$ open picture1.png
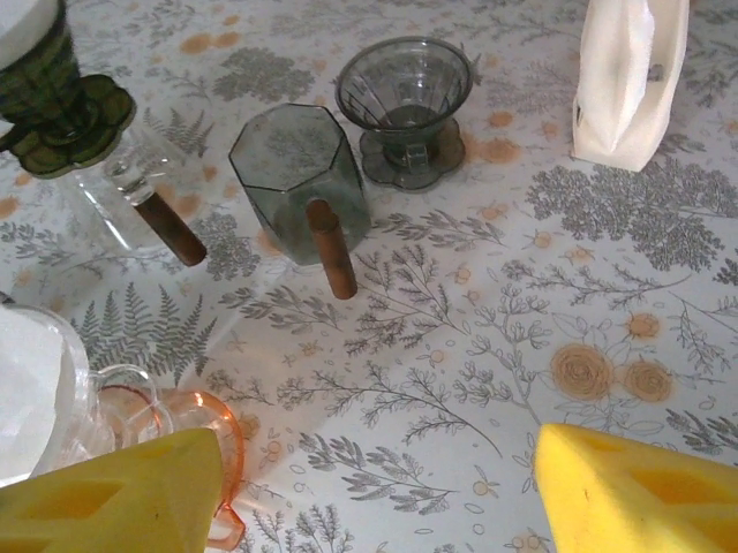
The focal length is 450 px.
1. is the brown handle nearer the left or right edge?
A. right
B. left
B. left
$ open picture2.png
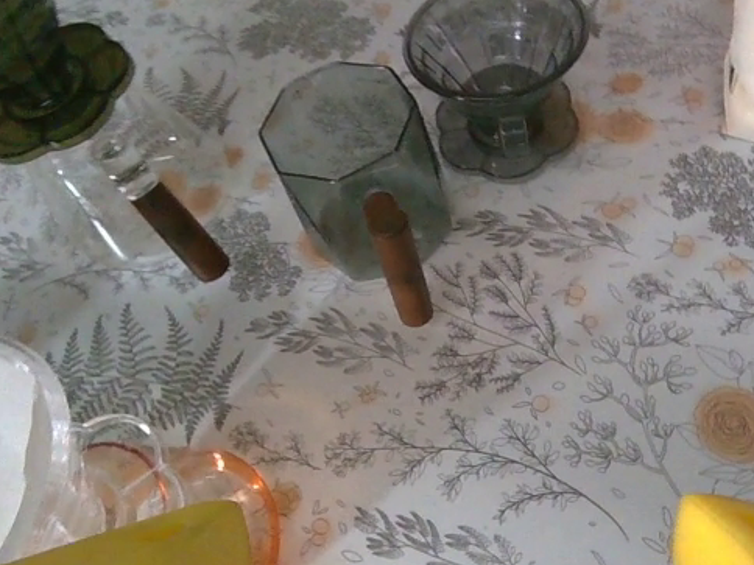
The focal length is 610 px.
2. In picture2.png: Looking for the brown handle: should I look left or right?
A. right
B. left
B. left
